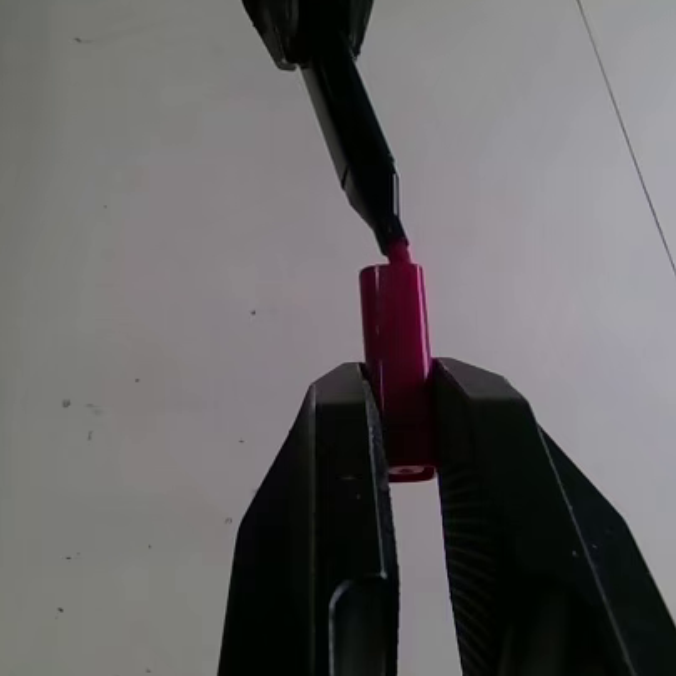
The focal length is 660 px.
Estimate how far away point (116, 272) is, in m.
0.187
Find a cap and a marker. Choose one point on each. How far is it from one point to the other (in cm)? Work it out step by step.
Cap: at (394, 327), depth ≈ 10.0 cm
Marker: at (349, 117), depth ≈ 11.1 cm
Difference across the image ≈ 3.7 cm
Depth difference = 11.1 − 10.0 = 1.1 cm
Distance = √(difference across the image² + depth difference²) = √(3.7² + 1.1²) = 3.9 cm
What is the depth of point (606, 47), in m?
0.369
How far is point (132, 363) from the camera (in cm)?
17.7
